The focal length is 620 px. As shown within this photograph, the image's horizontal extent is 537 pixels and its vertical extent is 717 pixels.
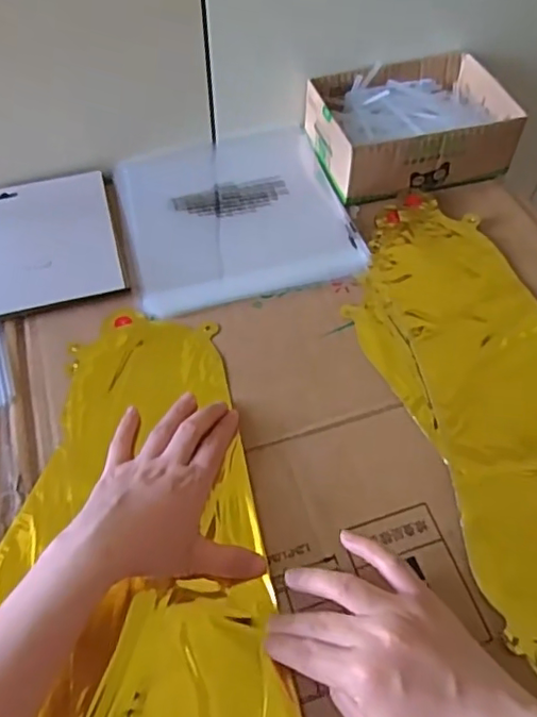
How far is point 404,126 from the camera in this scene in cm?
58.9

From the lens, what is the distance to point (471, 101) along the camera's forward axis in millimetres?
641

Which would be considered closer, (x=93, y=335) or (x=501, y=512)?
(x=501, y=512)

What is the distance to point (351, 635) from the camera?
357mm

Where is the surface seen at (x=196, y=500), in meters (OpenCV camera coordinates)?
(-0.049, 0.094, 0.424)

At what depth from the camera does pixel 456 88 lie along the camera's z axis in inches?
25.71

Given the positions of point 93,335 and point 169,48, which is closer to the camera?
point 93,335

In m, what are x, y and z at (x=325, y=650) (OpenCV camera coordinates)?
(0.032, 0.162, 0.362)

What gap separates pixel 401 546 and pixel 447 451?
79mm

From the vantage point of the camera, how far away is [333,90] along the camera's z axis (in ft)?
2.088

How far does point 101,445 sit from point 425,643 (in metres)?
0.253

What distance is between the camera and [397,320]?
1.749 feet

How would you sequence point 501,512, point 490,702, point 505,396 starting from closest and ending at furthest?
point 490,702
point 501,512
point 505,396

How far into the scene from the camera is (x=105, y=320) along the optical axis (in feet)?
1.736

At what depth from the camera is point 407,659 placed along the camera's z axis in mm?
343

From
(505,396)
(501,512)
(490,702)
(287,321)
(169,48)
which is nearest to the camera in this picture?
(490,702)

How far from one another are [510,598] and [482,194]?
1.271ft

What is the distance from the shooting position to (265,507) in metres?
0.444

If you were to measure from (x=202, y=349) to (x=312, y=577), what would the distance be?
207 millimetres

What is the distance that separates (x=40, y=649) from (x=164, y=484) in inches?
4.70

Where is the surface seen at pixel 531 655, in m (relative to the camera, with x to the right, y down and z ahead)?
(0.159, 0.179, 0.399)

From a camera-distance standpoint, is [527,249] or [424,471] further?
[527,249]

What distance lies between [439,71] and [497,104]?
7.7 cm
